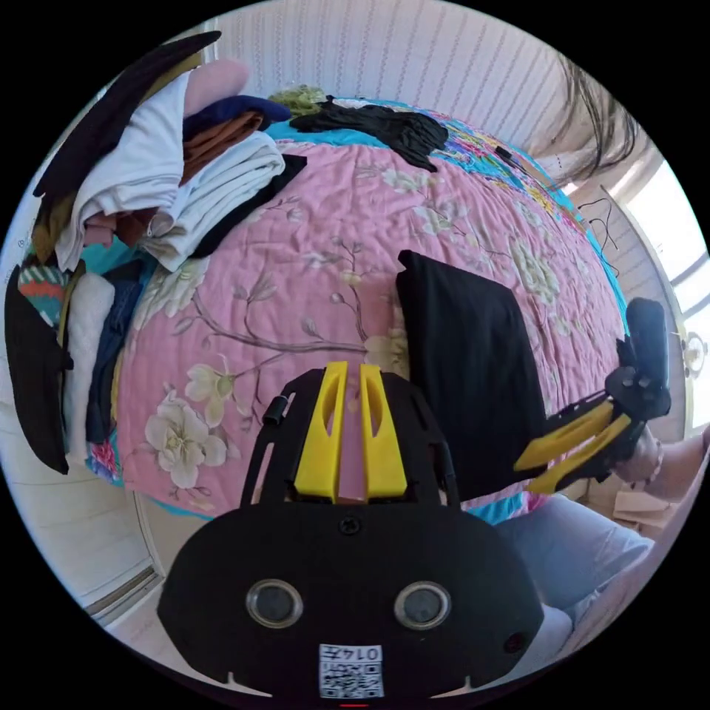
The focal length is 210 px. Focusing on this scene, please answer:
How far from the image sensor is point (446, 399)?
0.24m

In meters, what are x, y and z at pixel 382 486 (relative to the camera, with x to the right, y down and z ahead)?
(0.008, 0.040, 0.060)

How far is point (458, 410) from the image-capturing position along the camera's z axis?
240mm

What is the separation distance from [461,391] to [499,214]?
1.610 feet

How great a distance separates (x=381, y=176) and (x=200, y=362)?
50.0cm

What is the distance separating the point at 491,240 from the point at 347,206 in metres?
0.31

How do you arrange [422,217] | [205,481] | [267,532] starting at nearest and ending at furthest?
[267,532] → [205,481] → [422,217]

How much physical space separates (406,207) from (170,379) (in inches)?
19.12

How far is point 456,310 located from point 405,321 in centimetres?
7.9

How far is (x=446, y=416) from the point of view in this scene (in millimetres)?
235

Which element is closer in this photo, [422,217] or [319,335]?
[319,335]

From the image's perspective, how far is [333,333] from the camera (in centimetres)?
24.9

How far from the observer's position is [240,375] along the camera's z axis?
0.22 metres

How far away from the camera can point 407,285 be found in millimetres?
267

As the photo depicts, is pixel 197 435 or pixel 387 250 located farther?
pixel 387 250

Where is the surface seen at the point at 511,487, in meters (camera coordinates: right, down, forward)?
(0.253, 0.205, 0.251)

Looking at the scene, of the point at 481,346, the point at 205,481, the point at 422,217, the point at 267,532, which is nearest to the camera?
the point at 267,532

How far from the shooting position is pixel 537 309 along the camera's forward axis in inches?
12.78

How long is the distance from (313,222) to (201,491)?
0.43 meters

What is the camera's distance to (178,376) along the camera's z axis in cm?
20.9

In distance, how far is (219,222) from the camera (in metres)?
0.26

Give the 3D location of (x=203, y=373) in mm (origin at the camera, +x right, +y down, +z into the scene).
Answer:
(-191, 13, 215)
